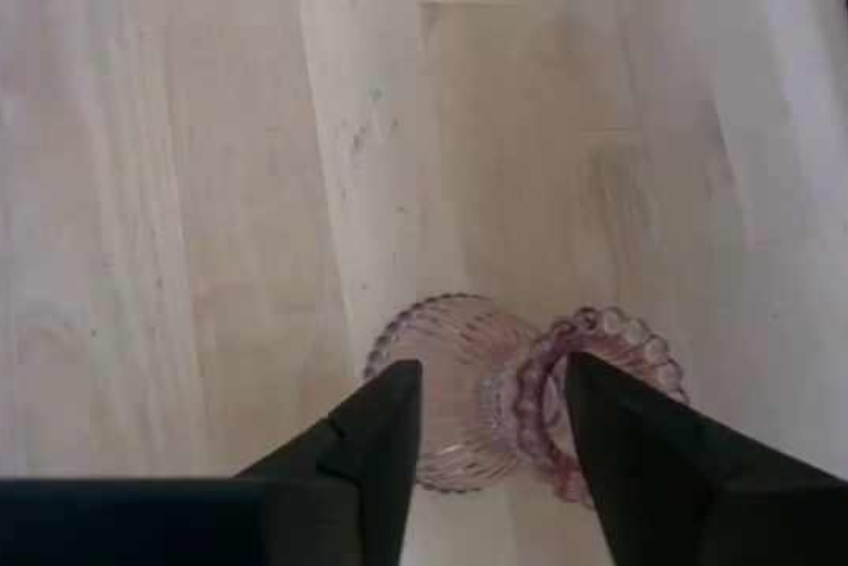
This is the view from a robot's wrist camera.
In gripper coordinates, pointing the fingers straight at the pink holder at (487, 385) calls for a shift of 3 millimetres right and 31 millimetres down.
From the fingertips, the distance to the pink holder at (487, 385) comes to 56 millimetres.
